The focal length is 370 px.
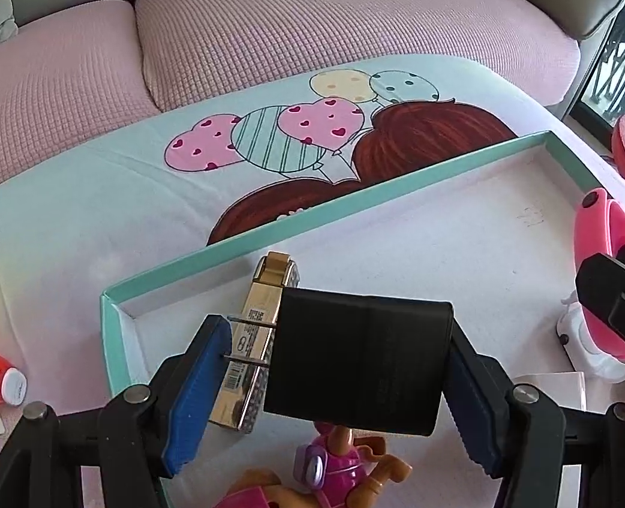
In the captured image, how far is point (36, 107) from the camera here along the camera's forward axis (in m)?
0.287

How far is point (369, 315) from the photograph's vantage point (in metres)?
0.100

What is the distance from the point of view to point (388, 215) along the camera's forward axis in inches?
7.70

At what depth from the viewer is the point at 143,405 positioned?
0.072 m

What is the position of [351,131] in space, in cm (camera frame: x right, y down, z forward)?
(2.6, -8.4, 24.4)

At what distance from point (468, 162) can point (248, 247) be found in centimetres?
13.2

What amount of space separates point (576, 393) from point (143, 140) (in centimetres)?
30.7

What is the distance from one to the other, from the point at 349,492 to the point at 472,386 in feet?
0.217

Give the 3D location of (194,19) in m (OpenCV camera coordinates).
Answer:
(-0.153, -0.291, 0.379)

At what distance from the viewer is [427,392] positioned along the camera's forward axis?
0.092 metres

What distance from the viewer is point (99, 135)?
0.947ft

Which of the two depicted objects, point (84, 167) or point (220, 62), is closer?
point (84, 167)

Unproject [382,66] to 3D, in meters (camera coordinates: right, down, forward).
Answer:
(0.064, -0.171, 0.303)

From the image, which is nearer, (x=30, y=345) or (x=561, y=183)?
(x=30, y=345)

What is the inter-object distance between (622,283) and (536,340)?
0.093 meters

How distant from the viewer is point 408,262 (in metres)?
0.186

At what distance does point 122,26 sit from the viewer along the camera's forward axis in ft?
1.477

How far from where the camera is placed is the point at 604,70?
1.098 meters

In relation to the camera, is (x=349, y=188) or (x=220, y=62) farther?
(x=220, y=62)

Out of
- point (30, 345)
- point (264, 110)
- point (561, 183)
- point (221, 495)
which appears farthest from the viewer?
point (264, 110)

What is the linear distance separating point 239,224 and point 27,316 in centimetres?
14.2

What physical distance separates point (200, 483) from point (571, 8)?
883mm

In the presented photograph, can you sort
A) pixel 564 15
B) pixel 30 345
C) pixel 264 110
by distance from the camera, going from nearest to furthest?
1. pixel 30 345
2. pixel 264 110
3. pixel 564 15
